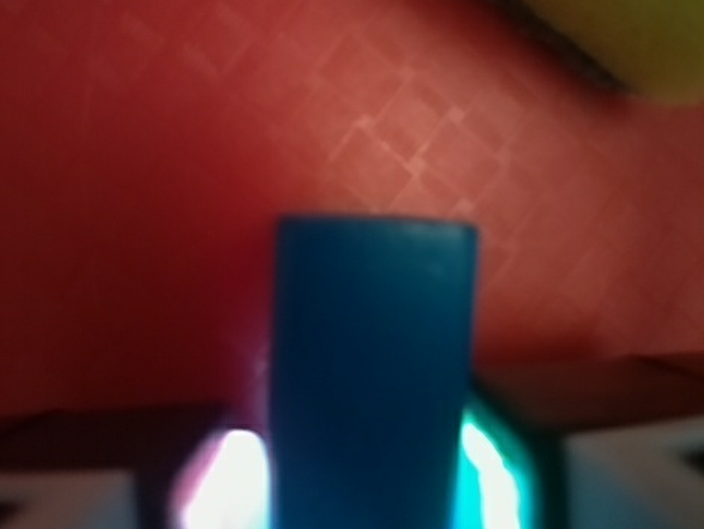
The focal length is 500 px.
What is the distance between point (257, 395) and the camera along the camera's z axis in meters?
0.062

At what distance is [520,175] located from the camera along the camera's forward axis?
2.47 inches

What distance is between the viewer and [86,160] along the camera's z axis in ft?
0.184

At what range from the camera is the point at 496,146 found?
62mm

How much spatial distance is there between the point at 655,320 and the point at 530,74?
3.9 centimetres

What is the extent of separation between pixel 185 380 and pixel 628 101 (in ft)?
0.221

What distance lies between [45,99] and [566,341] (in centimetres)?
7.2

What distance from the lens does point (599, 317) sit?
0.067 meters

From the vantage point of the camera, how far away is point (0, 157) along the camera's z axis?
0.055 meters

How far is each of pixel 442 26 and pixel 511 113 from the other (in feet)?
0.045

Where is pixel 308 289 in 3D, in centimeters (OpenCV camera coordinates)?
(-0.5, 0.3, 5.3)

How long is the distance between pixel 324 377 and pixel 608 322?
41 mm

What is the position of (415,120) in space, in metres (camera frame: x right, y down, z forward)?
(0.008, -0.018, 0.060)

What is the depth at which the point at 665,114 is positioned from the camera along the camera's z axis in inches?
2.52

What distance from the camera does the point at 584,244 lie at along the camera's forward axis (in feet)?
0.213

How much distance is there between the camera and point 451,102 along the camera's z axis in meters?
0.061

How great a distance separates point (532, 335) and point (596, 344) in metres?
0.010

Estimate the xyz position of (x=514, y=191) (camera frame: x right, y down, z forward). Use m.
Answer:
(0.021, -0.009, 0.063)
